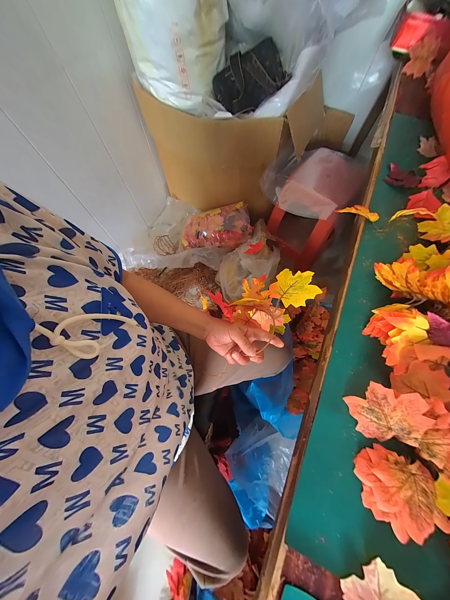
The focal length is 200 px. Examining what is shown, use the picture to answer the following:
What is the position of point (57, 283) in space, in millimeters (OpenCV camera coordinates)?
(-169, -17, 198)

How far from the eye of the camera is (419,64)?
0.61m

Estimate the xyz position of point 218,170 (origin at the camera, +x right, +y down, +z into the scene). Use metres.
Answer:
(-0.033, -0.662, 1.001)

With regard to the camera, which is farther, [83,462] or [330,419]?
[330,419]

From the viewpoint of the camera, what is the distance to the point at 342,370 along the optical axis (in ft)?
1.08

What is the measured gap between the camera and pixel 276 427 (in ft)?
1.69

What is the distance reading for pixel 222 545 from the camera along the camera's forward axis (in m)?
0.42

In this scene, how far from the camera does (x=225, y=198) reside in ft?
3.90

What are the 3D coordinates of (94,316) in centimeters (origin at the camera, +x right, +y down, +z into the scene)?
(-14.3, 1.8, 21.5)

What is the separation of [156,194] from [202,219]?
0.45m

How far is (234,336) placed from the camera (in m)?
0.38

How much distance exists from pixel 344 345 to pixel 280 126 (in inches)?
32.35

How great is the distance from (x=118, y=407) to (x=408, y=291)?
0.48m

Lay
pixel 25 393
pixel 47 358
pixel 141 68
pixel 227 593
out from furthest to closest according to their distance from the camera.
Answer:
pixel 141 68 → pixel 227 593 → pixel 47 358 → pixel 25 393

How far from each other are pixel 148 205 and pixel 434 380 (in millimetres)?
1533

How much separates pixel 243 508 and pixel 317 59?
4.929 ft

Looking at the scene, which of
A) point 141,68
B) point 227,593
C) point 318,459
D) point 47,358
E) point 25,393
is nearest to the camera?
point 25,393

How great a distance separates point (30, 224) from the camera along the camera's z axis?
0.19m

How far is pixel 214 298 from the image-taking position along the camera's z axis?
1145mm

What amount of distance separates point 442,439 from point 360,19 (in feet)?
4.60

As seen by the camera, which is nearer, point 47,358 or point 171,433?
point 47,358

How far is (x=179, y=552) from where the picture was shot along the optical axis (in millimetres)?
426
